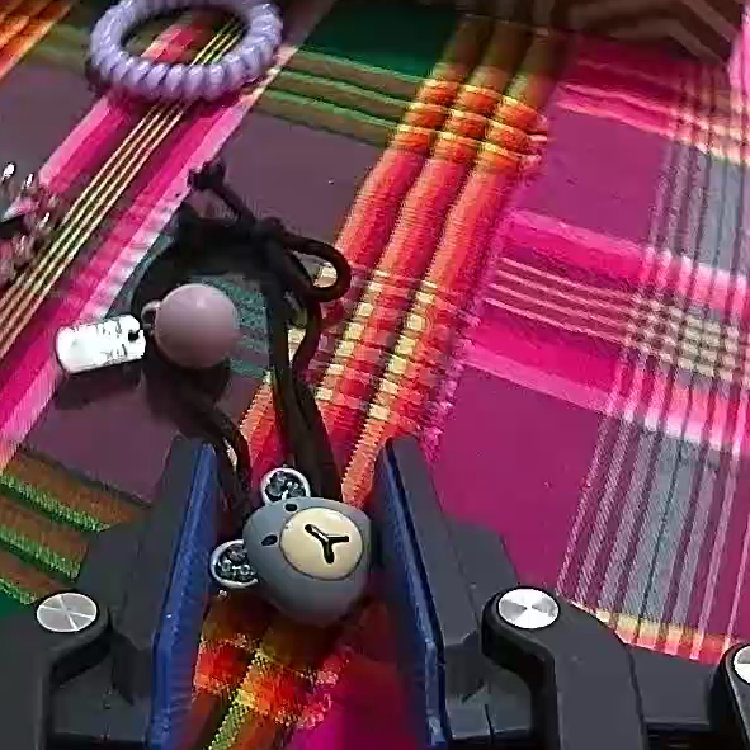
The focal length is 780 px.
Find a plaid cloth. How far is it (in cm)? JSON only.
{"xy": [740, 339], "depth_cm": 13.9}
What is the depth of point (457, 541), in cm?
9.2
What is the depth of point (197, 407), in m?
0.140
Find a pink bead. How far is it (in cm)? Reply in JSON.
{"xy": [198, 322], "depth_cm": 13.7}
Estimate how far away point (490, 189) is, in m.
0.167
